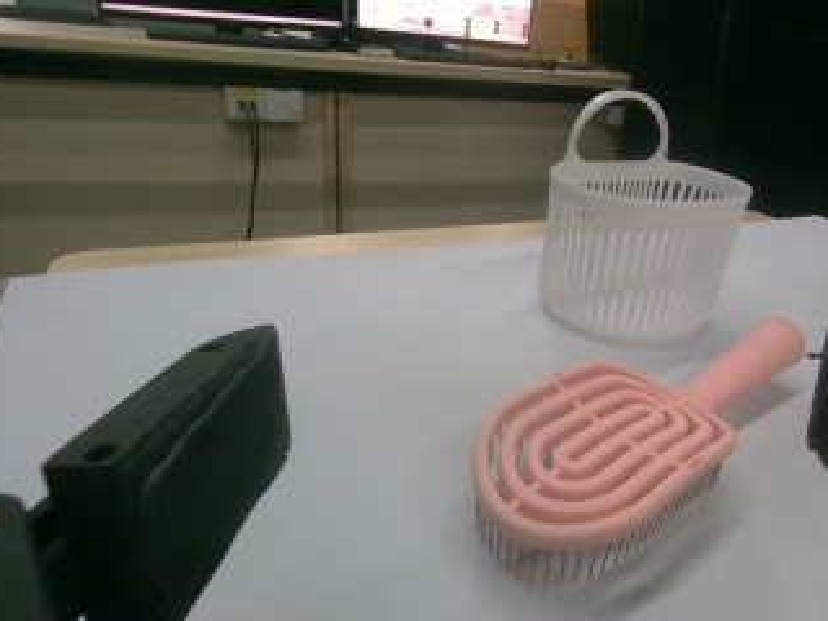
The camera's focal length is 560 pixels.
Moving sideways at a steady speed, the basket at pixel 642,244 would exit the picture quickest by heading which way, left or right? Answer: right
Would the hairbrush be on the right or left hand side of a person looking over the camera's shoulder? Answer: right
